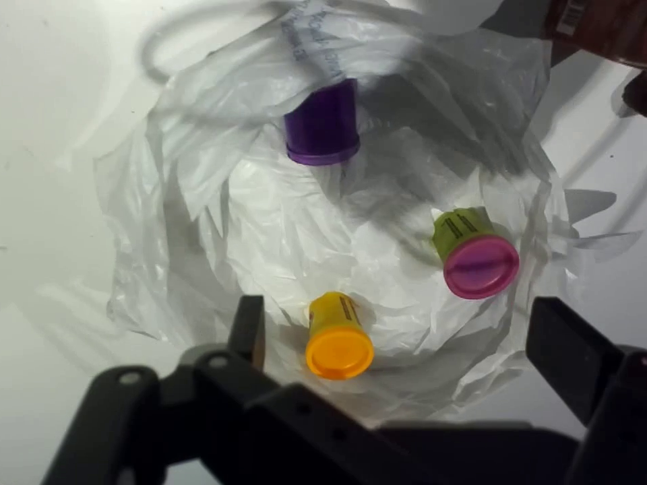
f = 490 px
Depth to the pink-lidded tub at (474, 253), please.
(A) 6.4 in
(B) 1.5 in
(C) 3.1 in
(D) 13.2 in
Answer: (D) 13.2 in
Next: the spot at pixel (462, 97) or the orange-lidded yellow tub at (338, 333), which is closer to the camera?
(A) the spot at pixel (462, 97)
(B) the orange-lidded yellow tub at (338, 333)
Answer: (A) the spot at pixel (462, 97)
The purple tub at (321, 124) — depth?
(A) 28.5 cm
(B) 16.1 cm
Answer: (A) 28.5 cm
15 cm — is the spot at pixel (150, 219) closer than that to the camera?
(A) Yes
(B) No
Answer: (B) No
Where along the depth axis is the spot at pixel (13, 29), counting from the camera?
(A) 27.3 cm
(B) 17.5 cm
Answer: (A) 27.3 cm
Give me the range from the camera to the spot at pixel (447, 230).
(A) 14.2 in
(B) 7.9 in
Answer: (A) 14.2 in
